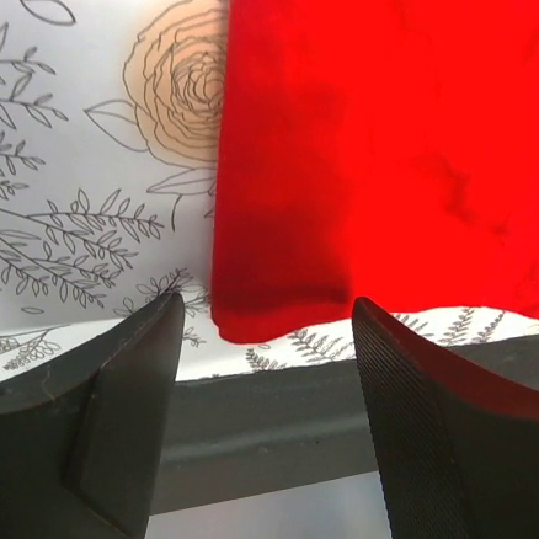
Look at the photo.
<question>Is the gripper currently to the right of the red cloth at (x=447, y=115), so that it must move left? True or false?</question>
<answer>False</answer>
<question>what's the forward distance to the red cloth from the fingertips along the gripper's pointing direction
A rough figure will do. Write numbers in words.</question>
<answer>Three centimetres</answer>
